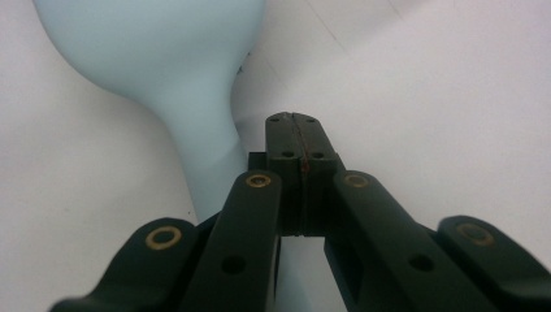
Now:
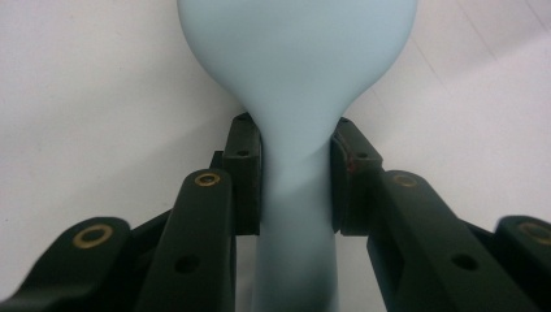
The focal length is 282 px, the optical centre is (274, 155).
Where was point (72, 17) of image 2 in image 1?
out of view
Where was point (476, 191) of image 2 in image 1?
[388, 160]
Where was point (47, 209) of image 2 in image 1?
out of view
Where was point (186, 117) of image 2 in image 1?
[78, 118]
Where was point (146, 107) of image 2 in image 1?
[35, 112]
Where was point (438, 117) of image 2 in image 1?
[344, 86]
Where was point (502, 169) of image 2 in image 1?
[415, 134]
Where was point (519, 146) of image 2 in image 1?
[432, 107]
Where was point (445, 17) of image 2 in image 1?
out of view
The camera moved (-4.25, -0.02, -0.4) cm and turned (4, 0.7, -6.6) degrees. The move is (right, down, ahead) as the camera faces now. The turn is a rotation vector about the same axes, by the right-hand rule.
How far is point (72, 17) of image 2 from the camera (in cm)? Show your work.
In image 1: out of view, so can't triangulate
Estimated depth ≈ 12.1 cm
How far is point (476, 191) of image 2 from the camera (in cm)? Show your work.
In image 1: (388, 160)
Lens distortion: small
Corrected for the turn = (388, 160) rotated by (-4, -0.7, 6.6) degrees = (382, 193)
Parallax in x = 382 − 476 = -94 px
Pixels from centre = 382 − 274 = 108 px
Depth = (focal length × move right − pixels from centre × move ahead) ÷ parallax = (282 × (-4.25) − 108 × (-0.4)) ÷ (-94) = (-1198.5 − (-43.2)) ÷ (-94) = -1155.3 ÷ (-94) = 12.3 cm
